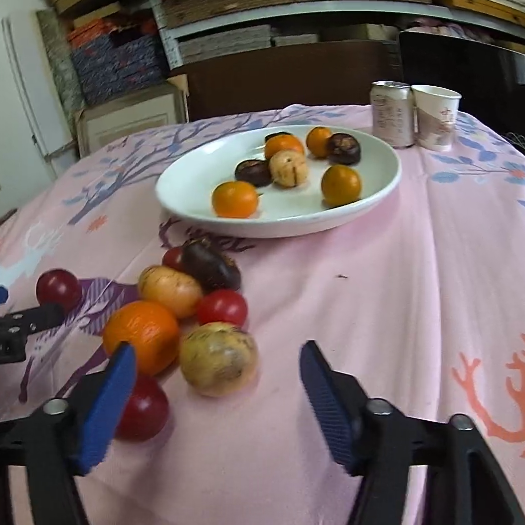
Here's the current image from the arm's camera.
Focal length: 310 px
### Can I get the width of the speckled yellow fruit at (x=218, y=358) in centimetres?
A gripper closing on the speckled yellow fruit at (x=218, y=358) needs an opening of about 3.9 cm.

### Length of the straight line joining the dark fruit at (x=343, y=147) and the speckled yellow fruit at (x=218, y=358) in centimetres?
Between the dark fruit at (x=343, y=147) and the speckled yellow fruit at (x=218, y=358), the distance is 28.3 cm.

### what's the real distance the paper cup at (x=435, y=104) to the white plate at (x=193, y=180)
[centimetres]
The vector from the paper cup at (x=435, y=104) to the white plate at (x=193, y=180) has a length of 33.5 cm.

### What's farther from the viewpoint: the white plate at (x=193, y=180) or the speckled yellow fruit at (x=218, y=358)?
Out of the white plate at (x=193, y=180) and the speckled yellow fruit at (x=218, y=358), the one further from the camera is the white plate.

